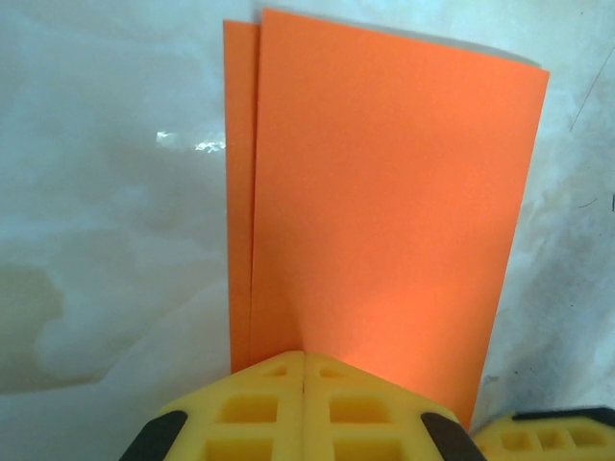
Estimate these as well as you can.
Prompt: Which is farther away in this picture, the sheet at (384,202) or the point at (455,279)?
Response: The point at (455,279).

